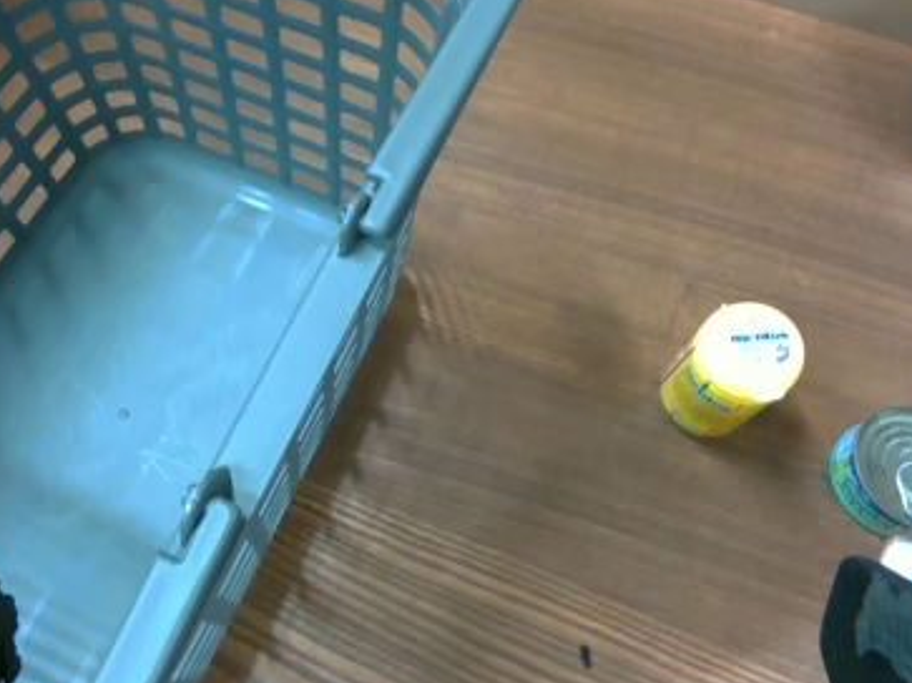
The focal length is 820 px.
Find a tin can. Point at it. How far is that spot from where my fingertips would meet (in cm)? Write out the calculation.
Where the fingertips would meet: at (410, 603), depth ≈ 9.5 cm
Tin can: at (905, 473), depth ≈ 47.6 cm
Ahead = object depth - fingertip depth = 47.6 - 9.5 = 38.1 cm
Right of the fingertips ≈ 28.8 cm
Down from the fingertips ≈ 5.9 cm
Total distance = √(ahead² + right² + down²) = √(38.1² + 28.8² + 5.9²) = 48.1 cm
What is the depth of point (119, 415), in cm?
48.0
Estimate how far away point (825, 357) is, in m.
0.541
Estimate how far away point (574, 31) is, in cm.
65.6
